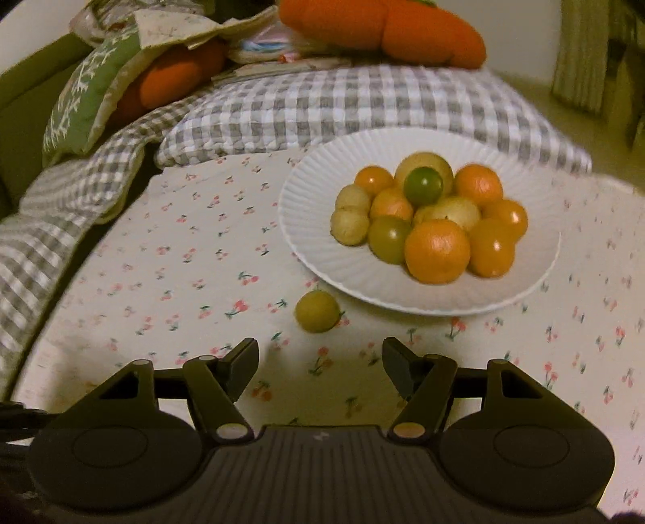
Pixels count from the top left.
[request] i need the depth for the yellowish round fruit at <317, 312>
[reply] That's 0.183 m.
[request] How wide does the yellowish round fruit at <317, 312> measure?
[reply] It's about 0.028 m across.
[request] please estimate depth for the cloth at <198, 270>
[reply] I'd estimate 0.250 m.
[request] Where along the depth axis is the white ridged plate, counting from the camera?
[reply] 0.227 m, roughly.
